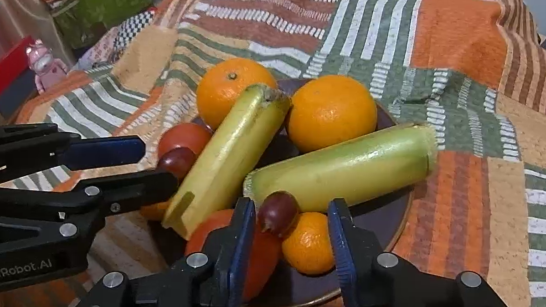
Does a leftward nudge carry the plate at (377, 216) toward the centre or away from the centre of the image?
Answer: toward the centre
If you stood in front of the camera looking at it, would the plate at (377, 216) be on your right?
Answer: no
